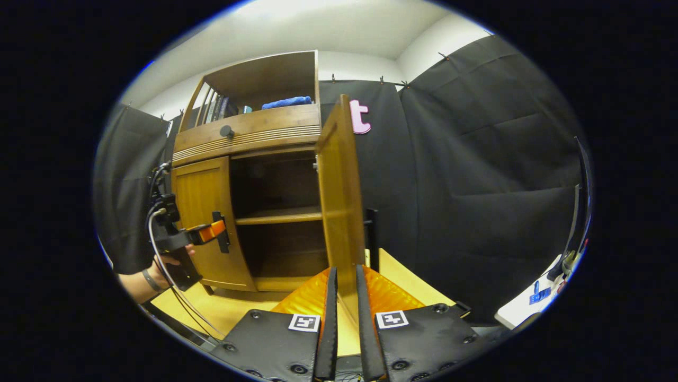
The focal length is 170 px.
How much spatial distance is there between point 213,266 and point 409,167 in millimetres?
1166

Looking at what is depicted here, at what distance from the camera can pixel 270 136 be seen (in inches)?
16.95

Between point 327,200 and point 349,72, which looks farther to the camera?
point 349,72

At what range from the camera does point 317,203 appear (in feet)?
2.727

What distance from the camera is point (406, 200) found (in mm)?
1006

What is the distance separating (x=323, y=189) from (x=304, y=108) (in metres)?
0.301

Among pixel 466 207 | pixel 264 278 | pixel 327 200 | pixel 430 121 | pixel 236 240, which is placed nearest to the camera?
pixel 327 200

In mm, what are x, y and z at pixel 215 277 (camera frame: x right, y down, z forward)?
(-469, 348, 434)

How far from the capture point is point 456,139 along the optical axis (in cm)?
70.7

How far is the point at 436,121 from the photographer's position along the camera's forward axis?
81.3 centimetres

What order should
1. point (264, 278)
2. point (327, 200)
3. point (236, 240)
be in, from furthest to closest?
point (264, 278) → point (236, 240) → point (327, 200)

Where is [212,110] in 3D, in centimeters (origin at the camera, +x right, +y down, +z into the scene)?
(-62.5, -47.2, 54.3)

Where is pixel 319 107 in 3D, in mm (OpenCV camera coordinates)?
(-64, -304, 451)

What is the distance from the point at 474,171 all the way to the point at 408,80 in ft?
3.361

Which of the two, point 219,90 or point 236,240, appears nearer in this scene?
point 236,240

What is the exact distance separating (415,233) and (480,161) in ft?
2.137

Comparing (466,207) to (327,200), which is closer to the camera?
(327,200)

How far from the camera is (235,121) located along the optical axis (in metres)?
0.416

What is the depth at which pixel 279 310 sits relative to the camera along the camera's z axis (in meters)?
0.072

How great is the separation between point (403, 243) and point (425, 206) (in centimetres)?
30.2

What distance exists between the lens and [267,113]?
0.430 meters

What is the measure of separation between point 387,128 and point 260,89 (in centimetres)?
81.1

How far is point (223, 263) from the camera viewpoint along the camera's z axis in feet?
1.444
